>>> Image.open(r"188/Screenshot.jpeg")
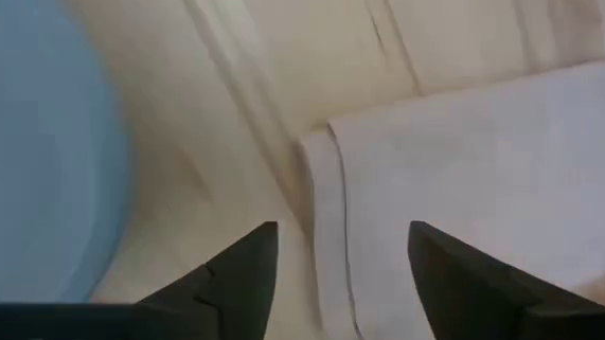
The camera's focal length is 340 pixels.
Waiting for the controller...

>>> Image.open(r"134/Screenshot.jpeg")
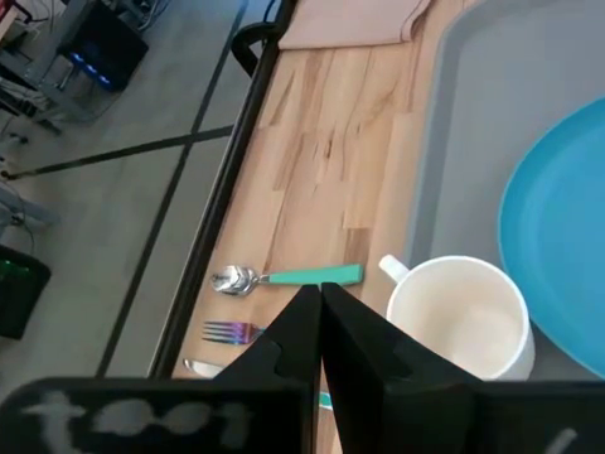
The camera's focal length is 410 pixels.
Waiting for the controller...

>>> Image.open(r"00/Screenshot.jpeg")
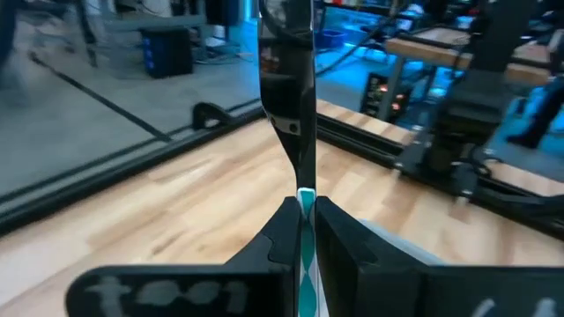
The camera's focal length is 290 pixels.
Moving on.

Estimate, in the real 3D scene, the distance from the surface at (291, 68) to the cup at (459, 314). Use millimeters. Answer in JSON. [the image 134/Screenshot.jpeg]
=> {"estimate_mm": 476}
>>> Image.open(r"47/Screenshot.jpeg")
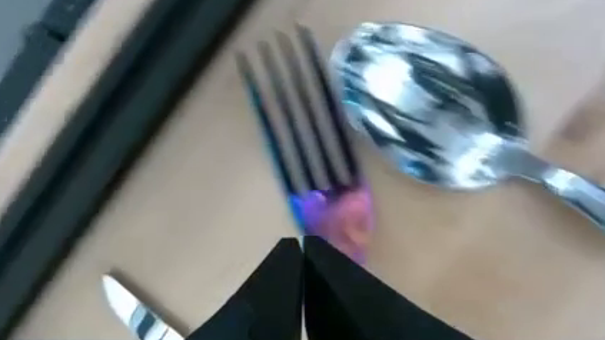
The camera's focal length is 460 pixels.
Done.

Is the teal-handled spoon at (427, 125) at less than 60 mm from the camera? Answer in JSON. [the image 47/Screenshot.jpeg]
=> {"estimate": false}
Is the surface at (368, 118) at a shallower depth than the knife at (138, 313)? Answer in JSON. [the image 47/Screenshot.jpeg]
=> {"estimate": true}
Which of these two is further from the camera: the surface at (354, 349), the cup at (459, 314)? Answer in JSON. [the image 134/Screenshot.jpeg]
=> {"estimate": "cup at (459, 314)"}
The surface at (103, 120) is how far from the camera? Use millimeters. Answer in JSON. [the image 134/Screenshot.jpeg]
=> {"estimate_mm": 3215}
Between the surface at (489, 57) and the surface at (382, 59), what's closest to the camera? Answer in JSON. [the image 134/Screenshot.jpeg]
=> {"estimate": "surface at (489, 57)"}
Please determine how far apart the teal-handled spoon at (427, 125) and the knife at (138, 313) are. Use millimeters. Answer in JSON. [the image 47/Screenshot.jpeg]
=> {"estimate_mm": 107}
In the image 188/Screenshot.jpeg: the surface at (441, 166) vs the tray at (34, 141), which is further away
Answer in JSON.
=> {"estimate": "surface at (441, 166)"}
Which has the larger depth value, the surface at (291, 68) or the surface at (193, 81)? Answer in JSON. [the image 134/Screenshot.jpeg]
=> {"estimate": "surface at (193, 81)"}
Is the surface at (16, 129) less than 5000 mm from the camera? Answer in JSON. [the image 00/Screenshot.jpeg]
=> {"estimate": true}
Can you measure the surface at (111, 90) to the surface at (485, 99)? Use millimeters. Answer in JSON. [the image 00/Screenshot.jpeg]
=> {"estimate_mm": 3230}
